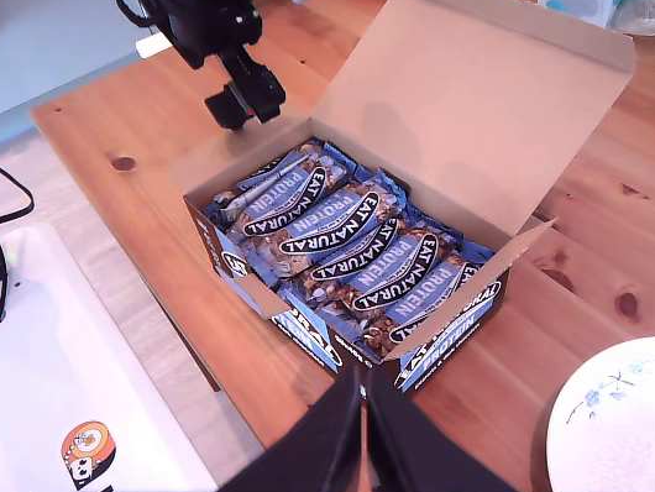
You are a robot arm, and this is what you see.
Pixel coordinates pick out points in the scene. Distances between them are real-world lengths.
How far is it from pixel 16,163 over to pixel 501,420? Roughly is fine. ~79 inches
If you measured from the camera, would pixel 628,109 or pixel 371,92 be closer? pixel 371,92
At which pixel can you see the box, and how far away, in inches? 359,251, 17 inches
